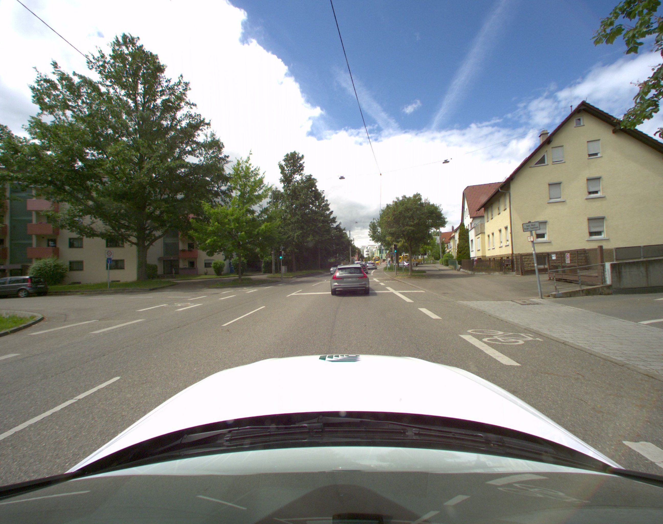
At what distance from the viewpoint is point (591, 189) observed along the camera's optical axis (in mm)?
18656

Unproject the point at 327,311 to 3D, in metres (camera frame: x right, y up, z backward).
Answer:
(-0.28, -1.60, -7.91)

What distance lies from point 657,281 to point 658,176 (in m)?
13.0

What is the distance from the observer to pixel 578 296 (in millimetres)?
9229

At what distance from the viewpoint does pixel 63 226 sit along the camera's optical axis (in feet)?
79.9

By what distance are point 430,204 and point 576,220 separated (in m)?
10.6

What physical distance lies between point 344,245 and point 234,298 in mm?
44770

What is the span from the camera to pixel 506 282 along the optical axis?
14739 mm

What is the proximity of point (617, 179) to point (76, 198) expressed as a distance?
42199mm

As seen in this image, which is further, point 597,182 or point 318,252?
point 318,252

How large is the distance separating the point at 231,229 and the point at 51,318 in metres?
12.5

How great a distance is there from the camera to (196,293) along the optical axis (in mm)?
16147

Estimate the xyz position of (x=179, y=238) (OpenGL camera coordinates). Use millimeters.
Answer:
(-23164, 3230, -36782)

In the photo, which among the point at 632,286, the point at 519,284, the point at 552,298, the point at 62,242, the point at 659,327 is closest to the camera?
the point at 659,327

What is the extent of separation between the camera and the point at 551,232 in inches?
764

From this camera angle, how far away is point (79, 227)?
2415cm

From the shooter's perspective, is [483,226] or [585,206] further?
[483,226]

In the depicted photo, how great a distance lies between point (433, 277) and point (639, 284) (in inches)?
450

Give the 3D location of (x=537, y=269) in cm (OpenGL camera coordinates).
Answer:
(1522, -66, -1874)

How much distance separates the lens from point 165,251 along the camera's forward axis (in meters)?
36.9

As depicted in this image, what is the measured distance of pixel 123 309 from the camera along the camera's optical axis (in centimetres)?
1039

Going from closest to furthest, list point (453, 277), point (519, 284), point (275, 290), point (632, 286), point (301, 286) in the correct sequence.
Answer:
point (632, 286), point (519, 284), point (275, 290), point (301, 286), point (453, 277)

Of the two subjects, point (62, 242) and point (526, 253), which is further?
point (62, 242)
